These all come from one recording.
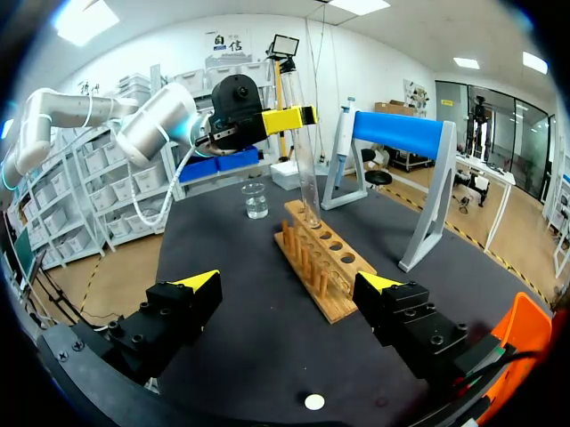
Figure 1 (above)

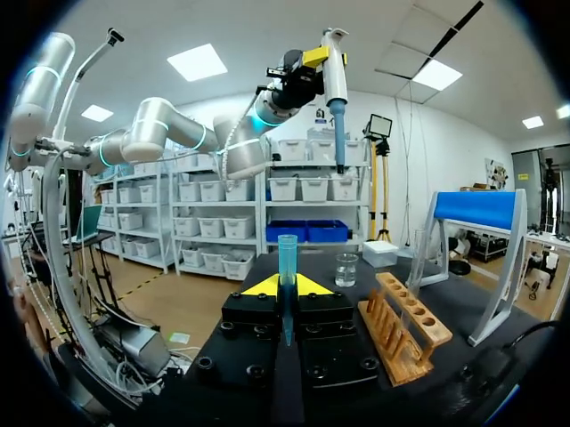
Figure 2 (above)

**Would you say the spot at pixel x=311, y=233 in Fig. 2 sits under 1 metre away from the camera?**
No

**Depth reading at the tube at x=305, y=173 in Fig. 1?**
The camera is 0.21 metres from the tube at x=305, y=173 in Fig. 1.

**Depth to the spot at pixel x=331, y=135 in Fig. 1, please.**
I'd say 2.74 metres.

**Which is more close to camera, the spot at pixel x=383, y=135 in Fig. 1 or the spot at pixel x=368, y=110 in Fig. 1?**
Pretty sure it's the spot at pixel x=383, y=135 in Fig. 1.

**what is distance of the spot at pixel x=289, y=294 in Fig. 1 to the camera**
The camera is 0.29 metres from the spot at pixel x=289, y=294 in Fig. 1.

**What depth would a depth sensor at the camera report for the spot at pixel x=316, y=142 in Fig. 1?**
2.68 metres from the camera.

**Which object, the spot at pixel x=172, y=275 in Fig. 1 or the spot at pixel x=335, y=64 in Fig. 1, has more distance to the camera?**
The spot at pixel x=335, y=64 in Fig. 1 is deeper.

